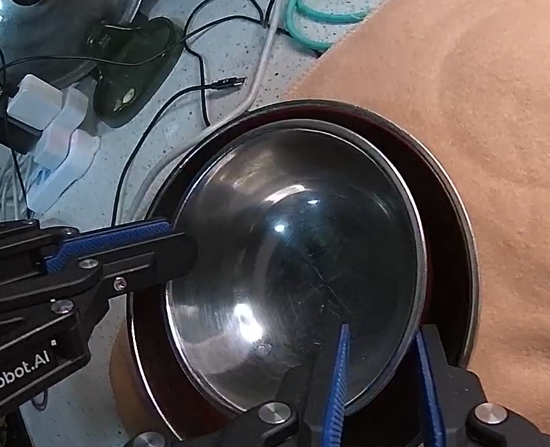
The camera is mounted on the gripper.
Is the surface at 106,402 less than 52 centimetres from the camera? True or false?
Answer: true
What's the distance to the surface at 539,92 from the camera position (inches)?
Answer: Its depth is about 6.6 inches.
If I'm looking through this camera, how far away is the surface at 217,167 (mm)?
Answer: 165 millimetres or so.
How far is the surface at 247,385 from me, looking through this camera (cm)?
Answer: It's roughly 15.1 centimetres from the lens.
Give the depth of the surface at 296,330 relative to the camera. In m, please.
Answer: Close to 0.158 metres.
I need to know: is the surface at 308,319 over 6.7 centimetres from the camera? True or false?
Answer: true
